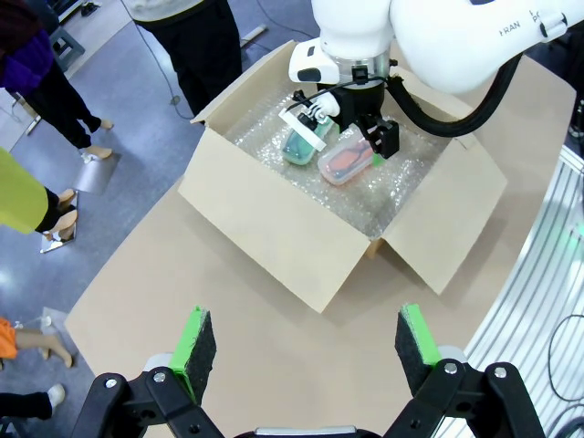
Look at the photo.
> Please compare the point at 342,296 and the point at 151,177 and say which is nearer to the camera.
The point at 342,296
> Tell which is farther away: the point at 443,213 or the point at 46,149.
The point at 46,149
> Of the two, the point at 315,402 and the point at 219,178, which one is farther back?
The point at 219,178
> Say how far the point at 46,149 is from the point at 219,178.
~255.0 cm
> Compute the depth of the box @ 275,228 in camera coordinates.
~48.3 cm
